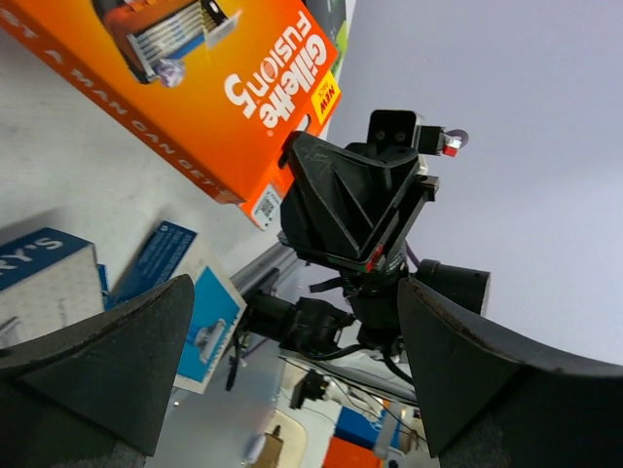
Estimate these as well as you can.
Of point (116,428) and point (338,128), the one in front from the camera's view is point (116,428).
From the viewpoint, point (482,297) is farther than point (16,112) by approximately 89 mm.
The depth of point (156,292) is 119 mm.
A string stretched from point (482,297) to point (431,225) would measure 525 mm.
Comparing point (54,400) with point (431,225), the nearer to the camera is point (54,400).
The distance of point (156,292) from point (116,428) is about 41 mm.
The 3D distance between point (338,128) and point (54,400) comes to 758 mm.
